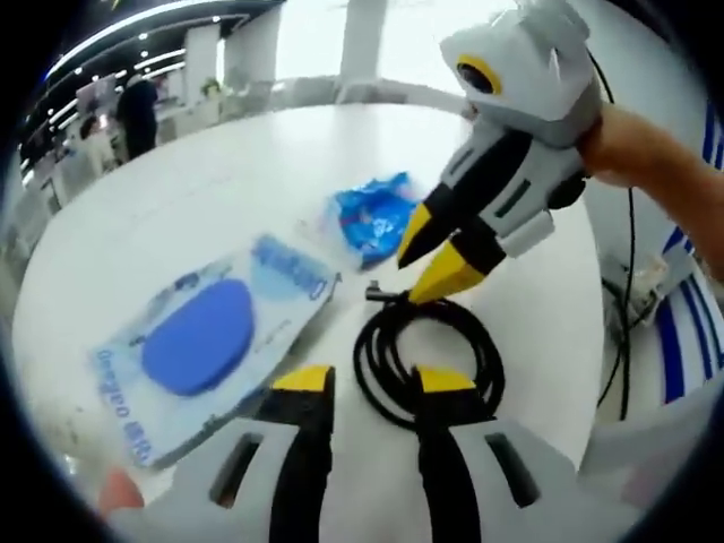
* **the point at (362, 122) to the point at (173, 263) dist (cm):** 71
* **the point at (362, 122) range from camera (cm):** 69
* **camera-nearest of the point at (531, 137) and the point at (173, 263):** point at (531, 137)
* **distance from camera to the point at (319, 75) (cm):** 256
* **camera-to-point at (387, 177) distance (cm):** 37
